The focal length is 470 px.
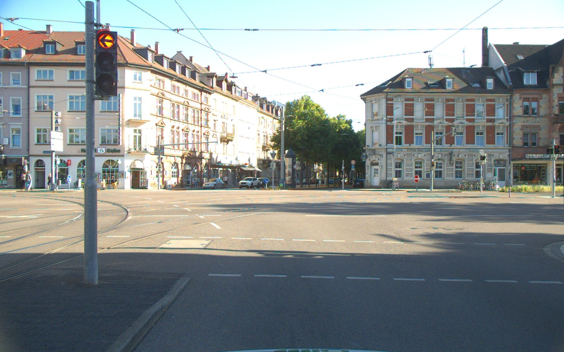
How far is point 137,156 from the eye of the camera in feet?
190

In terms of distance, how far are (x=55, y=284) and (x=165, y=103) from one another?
5907 cm

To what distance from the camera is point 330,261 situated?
8272mm

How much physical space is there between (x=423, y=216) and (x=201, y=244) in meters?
9.95

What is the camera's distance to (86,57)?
607 centimetres

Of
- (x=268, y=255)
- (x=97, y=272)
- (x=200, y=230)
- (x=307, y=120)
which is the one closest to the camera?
(x=97, y=272)

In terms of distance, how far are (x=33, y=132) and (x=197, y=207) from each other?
45.9m

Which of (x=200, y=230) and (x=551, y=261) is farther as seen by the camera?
(x=200, y=230)

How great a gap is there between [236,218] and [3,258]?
25.6 feet

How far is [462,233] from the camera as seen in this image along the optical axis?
12.4 metres

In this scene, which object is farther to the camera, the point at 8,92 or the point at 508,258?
the point at 8,92

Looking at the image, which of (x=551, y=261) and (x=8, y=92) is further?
(x=8, y=92)

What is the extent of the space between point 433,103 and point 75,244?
5417 cm

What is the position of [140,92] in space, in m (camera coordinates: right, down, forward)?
(-17.85, -9.43, 58.05)

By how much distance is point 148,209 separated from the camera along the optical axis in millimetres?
19004

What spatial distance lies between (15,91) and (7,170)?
16.9 metres

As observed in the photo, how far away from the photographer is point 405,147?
189 ft

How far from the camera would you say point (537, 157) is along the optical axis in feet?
191

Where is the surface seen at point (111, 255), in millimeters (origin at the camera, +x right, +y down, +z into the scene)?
(-3070, 1378, 8326)

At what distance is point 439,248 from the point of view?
9860mm

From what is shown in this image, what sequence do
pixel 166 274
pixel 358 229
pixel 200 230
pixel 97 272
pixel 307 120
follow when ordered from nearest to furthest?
pixel 97 272 → pixel 166 274 → pixel 200 230 → pixel 358 229 → pixel 307 120

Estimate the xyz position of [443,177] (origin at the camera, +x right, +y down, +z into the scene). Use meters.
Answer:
(19.24, 0.53, 58.21)

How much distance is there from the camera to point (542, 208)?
20.9 metres
